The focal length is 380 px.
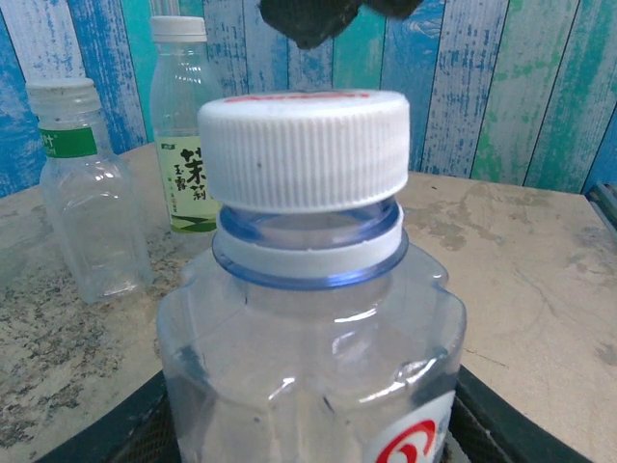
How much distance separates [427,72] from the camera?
1.866ft

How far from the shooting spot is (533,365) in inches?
9.88

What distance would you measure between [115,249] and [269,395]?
272mm

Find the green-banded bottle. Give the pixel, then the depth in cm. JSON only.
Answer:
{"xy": [82, 192], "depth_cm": 25.8}

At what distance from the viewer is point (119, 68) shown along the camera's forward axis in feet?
2.02

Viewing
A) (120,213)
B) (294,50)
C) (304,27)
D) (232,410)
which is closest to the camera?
(232,410)

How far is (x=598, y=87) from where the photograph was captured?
502 millimetres

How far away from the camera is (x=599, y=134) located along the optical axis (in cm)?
52.8

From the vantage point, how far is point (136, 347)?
25.9 centimetres

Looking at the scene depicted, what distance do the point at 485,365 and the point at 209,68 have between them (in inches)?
11.94

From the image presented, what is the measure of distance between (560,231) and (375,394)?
0.45 metres

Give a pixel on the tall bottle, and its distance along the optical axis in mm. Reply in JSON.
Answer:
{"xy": [186, 135], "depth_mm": 298}

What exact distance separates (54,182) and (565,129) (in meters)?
0.62

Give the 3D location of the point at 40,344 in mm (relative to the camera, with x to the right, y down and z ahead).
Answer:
(-187, 78, 258)

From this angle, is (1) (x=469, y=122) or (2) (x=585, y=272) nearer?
(2) (x=585, y=272)

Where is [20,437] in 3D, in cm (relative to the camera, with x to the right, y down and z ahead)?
(-15.6, 11.1, 20.1)

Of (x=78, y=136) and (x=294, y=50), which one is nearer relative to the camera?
(x=78, y=136)

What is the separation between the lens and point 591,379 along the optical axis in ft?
0.79

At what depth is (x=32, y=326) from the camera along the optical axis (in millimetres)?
273
